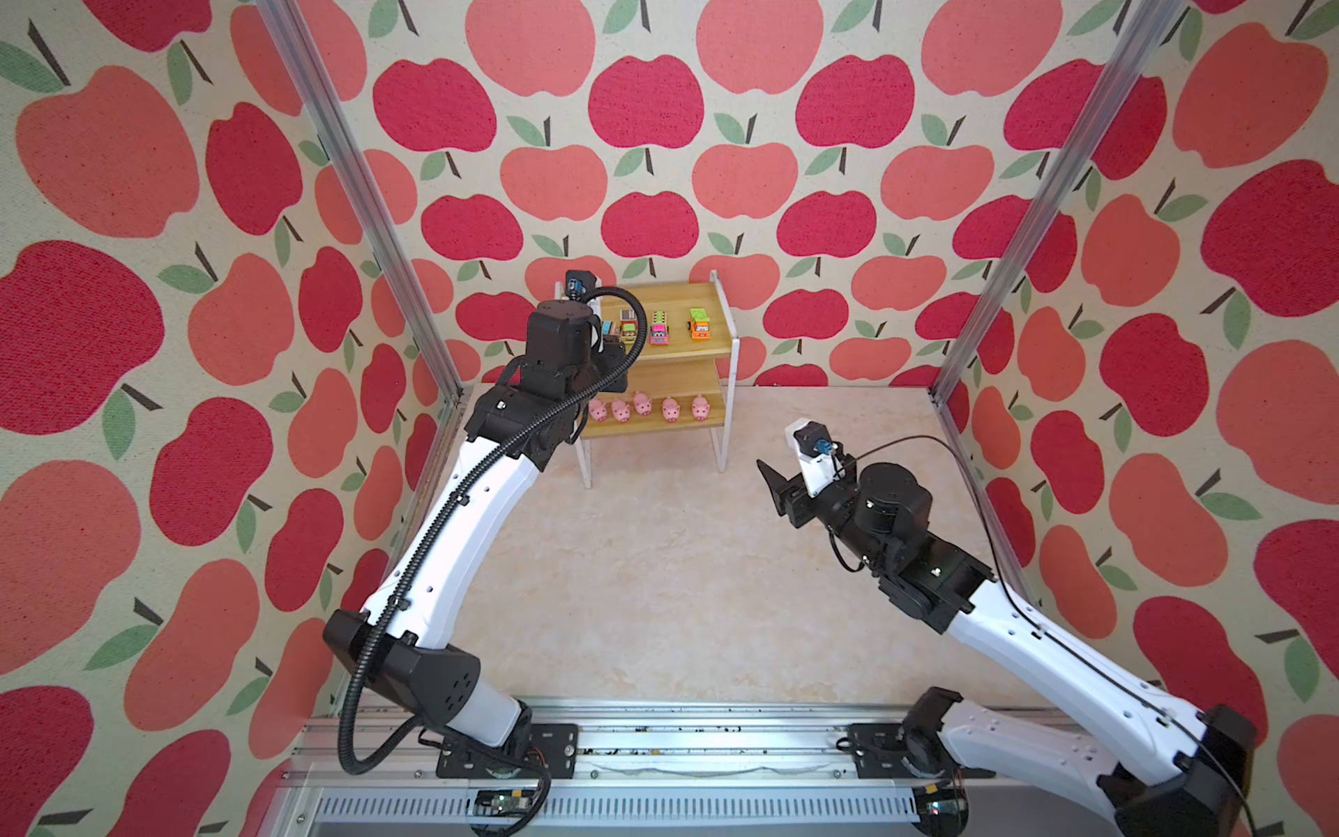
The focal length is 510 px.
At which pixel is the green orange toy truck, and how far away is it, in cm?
(699, 326), 83.4 cm
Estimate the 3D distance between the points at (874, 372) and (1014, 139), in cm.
52.7
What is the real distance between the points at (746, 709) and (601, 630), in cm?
26.7
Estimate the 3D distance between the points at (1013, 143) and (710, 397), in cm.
65.7
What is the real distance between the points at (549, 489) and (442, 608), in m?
0.633
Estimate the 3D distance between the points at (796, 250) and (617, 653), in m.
0.813
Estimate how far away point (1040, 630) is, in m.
0.470
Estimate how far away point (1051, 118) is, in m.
0.818
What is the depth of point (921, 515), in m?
0.512
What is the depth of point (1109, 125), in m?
0.795
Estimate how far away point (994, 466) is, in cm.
107.7
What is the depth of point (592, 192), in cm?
92.4
